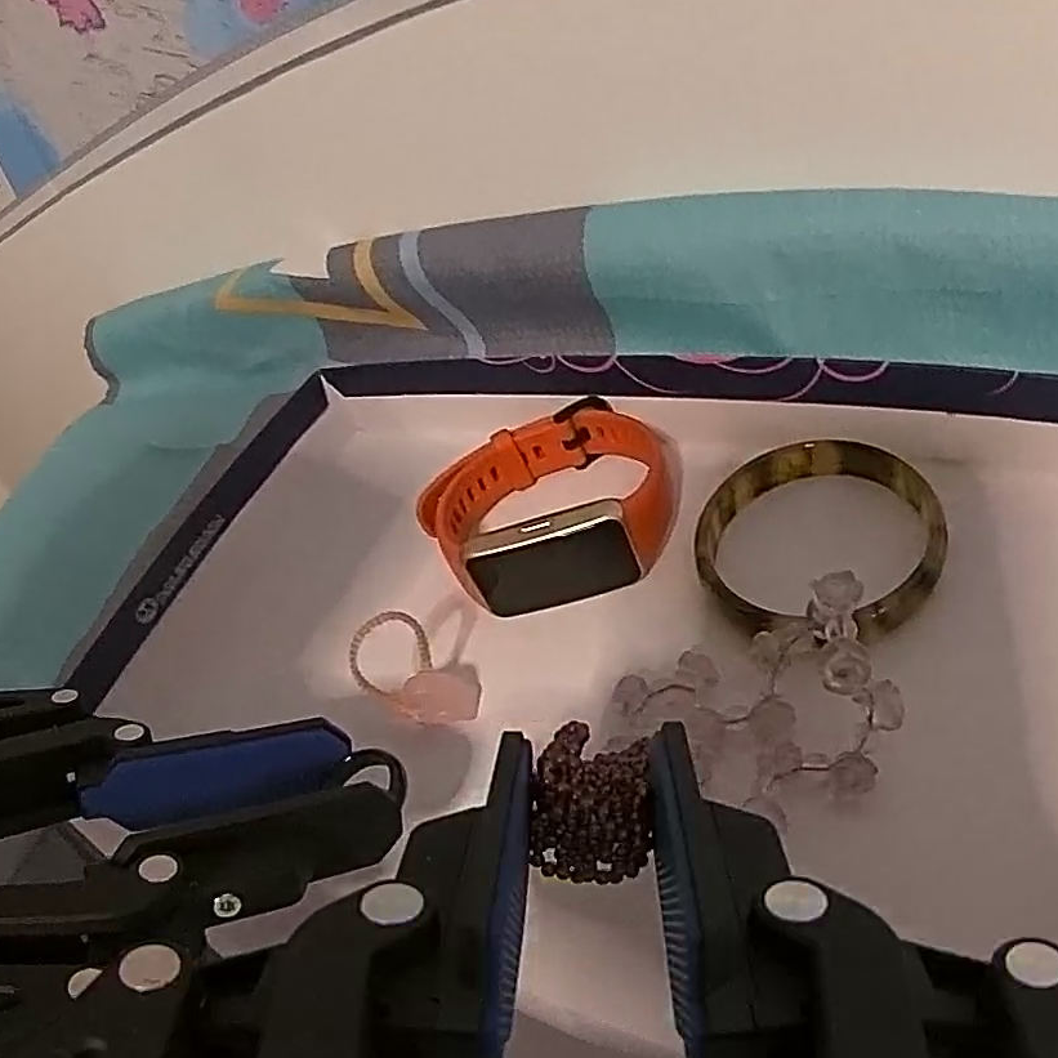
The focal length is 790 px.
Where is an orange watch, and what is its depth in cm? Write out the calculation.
Position in the image: (592, 549)
Edges: (444, 554), (669, 467)
Span in pixels = sqrt((669 - 444)^2 + (554 - 467)^2) = 241 px
Actual span: about 6.2 cm
Distance = focal length * actual span / span in pixels = 790 * 6.2 / 241 = 20.3 cm
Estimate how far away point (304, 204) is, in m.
0.338
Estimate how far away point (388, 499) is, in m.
0.261
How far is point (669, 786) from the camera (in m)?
0.106
